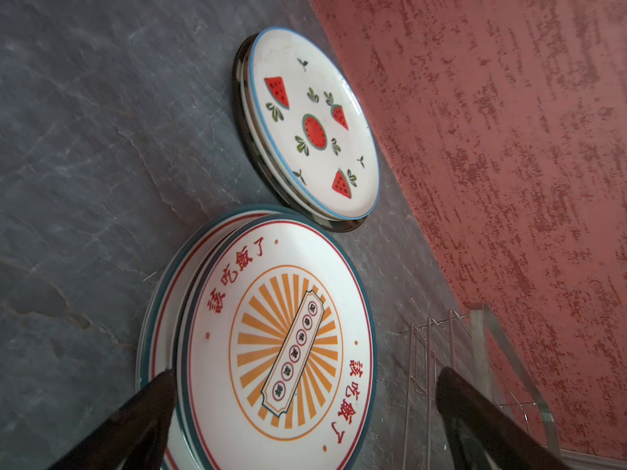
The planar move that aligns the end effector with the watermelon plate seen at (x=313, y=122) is 13 mm right and 59 mm up.
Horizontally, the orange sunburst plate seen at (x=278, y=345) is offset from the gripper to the left.
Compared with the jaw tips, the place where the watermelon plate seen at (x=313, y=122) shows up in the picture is higher.
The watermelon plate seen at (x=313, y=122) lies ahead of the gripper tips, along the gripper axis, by 257 mm.
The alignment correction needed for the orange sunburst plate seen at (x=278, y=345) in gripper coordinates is 18 mm left and 66 mm down.
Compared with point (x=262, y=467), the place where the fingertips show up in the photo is higher.
